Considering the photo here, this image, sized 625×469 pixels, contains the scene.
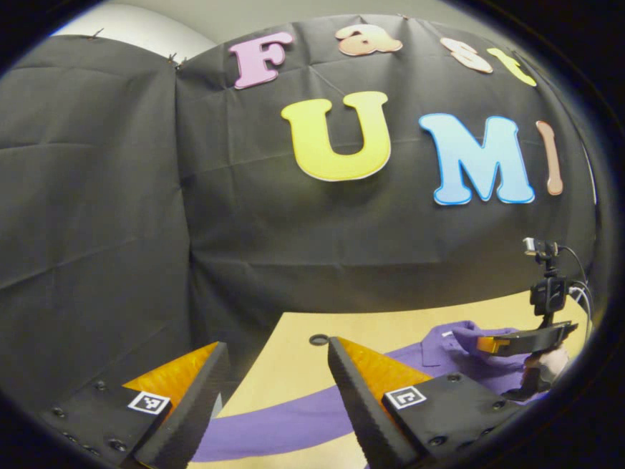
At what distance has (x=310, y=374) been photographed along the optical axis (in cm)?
47.6

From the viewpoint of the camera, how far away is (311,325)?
71.2 cm

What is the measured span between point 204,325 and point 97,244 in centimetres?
70.1

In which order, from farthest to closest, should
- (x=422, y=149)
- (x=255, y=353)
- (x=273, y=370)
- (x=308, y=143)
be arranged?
(x=255, y=353) → (x=308, y=143) → (x=422, y=149) → (x=273, y=370)

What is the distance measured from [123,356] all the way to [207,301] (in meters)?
0.515

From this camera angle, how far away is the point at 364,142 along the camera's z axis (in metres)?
0.722

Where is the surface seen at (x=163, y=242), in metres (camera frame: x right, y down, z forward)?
(-0.621, 0.036, 0.815)

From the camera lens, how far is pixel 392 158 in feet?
2.291

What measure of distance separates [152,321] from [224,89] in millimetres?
1216

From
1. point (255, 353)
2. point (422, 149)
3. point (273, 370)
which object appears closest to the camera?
point (273, 370)

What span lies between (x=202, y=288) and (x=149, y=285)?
0.926ft

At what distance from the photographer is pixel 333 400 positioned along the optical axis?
37.9 centimetres

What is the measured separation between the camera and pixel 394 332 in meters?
0.625

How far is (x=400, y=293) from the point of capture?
734 millimetres

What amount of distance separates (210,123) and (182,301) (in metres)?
0.936

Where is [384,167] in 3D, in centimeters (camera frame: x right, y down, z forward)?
(24.8, -25.2, 71.1)

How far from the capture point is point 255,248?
2.837 ft

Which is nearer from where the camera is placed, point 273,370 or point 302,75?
point 273,370

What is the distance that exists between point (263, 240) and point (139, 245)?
0.497 m

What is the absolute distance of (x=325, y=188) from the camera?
30.46 inches

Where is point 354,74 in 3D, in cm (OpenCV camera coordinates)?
(20.0, -71.3, 69.1)

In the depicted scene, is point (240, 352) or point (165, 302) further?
point (240, 352)

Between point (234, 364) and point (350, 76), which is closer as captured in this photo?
point (350, 76)
